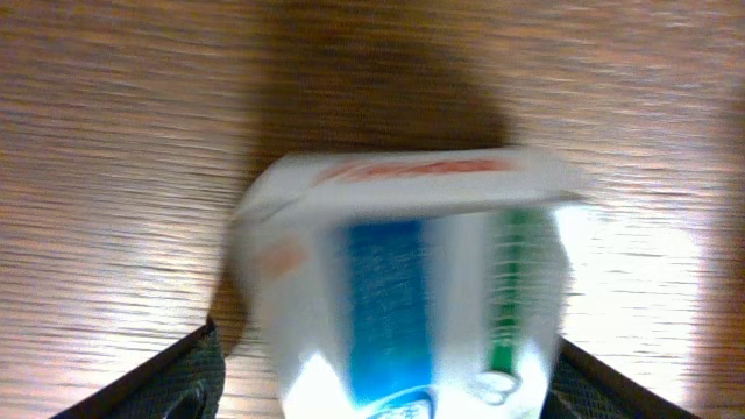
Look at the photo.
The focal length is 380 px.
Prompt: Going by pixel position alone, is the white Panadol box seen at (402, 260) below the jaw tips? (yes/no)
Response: No.

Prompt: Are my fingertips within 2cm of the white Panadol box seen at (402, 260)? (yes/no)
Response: No.

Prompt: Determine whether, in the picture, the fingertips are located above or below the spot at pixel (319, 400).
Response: Above.

